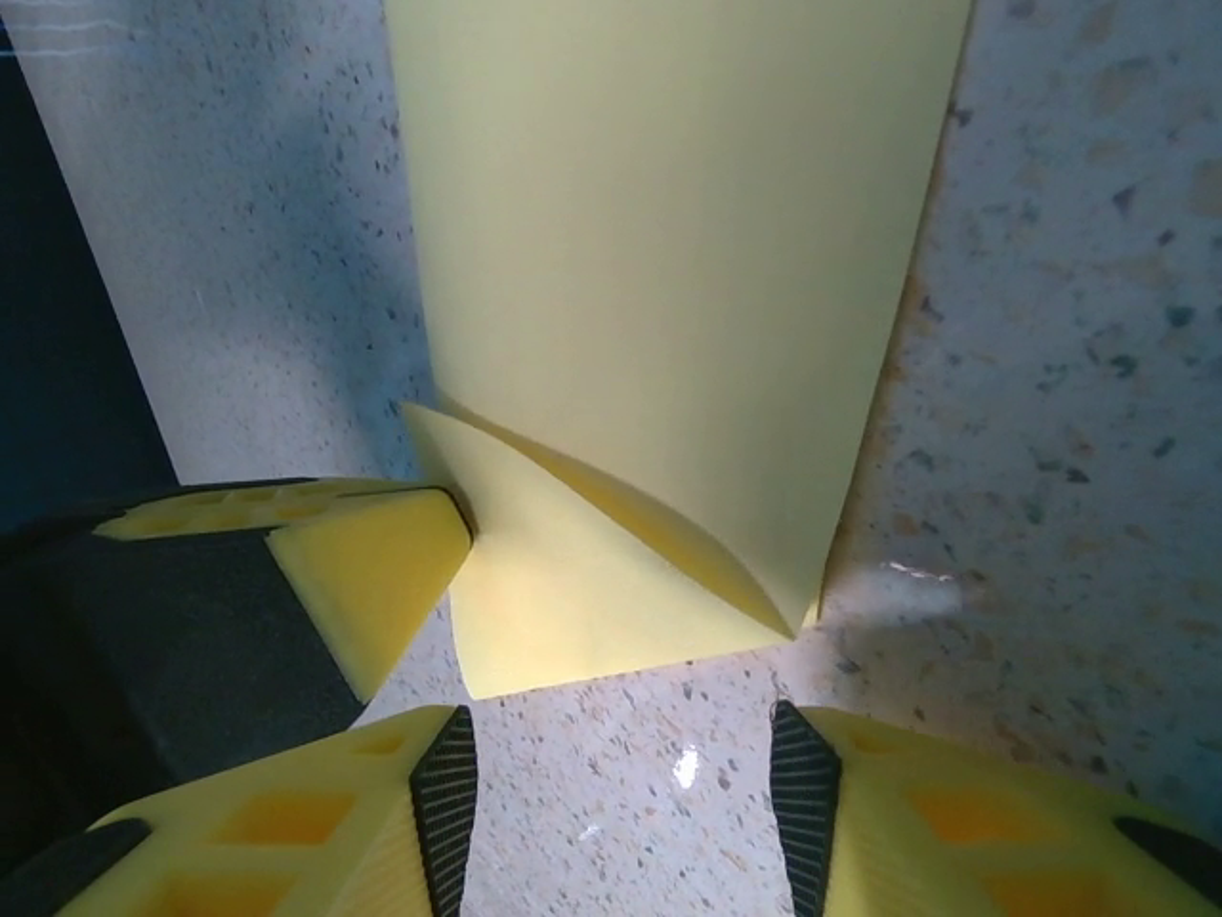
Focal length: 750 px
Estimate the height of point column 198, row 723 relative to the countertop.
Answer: 64 mm
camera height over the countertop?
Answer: 67 mm
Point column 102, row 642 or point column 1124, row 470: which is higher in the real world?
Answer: point column 102, row 642
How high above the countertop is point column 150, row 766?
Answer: 72 mm
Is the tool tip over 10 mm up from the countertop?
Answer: yes
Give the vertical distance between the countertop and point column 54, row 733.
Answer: 82 mm
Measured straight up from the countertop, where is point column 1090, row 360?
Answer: 0 mm
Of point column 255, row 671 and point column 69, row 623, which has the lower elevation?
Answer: point column 255, row 671
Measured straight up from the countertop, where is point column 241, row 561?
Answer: 50 mm
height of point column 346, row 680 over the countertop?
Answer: 41 mm
